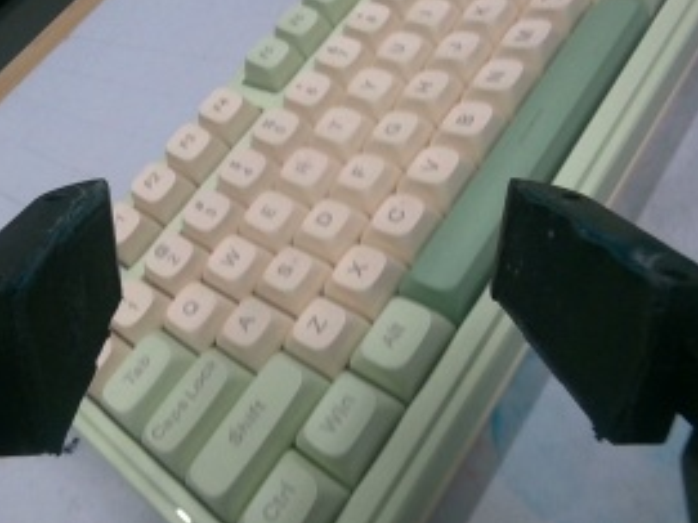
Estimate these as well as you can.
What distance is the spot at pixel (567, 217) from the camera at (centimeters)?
10.2 cm
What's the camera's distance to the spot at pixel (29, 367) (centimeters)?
6.8 cm
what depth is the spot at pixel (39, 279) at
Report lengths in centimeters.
7.0 cm
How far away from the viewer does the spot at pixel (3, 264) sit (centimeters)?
6.9 cm
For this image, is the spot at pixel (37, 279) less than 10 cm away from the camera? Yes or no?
yes
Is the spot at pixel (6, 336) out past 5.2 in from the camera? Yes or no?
no
